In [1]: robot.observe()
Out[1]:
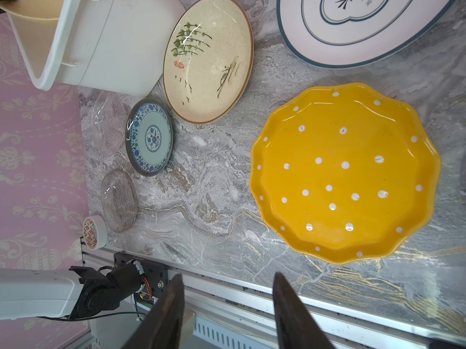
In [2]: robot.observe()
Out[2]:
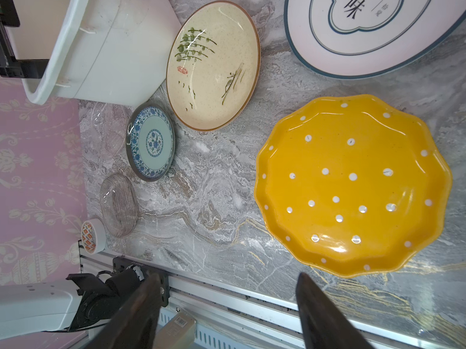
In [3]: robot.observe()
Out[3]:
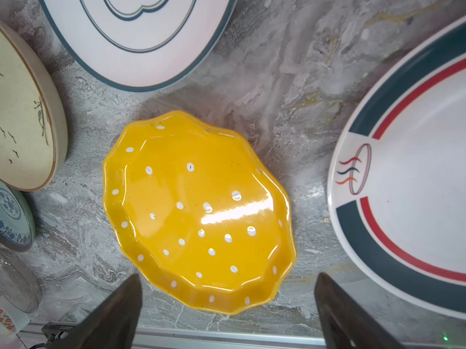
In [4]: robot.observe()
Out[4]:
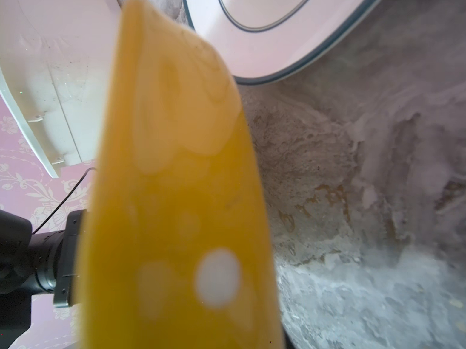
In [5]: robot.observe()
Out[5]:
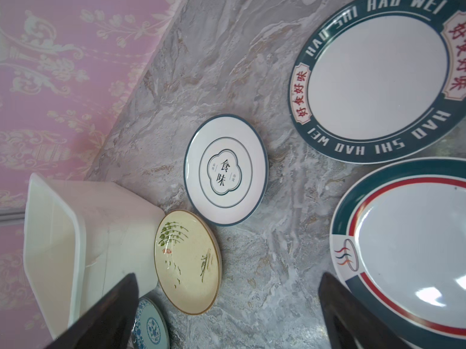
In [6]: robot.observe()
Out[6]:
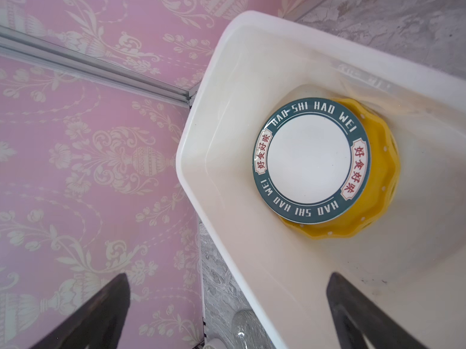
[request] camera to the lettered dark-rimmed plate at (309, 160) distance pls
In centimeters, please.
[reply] 32.0 cm
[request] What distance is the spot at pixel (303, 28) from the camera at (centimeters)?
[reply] 17.6 cm
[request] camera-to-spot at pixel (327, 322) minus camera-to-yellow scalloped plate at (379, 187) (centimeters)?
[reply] -3.4 cm
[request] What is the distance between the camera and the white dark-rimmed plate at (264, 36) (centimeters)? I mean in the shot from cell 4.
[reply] 11.9 cm
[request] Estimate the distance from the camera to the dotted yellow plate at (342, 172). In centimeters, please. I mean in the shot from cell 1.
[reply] 24.6 cm
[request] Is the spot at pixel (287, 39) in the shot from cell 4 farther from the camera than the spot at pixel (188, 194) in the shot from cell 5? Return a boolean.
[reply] false
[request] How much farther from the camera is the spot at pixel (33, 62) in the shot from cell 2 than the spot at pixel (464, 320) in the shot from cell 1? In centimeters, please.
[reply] 4.8 cm
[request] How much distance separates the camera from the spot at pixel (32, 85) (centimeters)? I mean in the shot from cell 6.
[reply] 40.7 cm
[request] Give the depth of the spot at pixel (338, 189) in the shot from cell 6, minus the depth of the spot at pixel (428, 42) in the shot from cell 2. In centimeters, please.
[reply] 9.5 cm
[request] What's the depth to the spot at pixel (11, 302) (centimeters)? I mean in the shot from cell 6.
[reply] 35.8 cm
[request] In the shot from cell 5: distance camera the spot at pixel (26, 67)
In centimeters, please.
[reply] 40.9 cm
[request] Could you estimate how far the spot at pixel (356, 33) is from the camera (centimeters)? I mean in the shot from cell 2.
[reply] 23.1 cm
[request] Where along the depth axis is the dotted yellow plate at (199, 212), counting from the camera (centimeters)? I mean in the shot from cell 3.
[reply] 19.6 cm
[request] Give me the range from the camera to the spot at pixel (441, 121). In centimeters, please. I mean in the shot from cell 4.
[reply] 7.5 cm
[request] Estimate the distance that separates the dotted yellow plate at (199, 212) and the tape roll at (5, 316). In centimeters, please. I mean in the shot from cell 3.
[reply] 61.7 cm
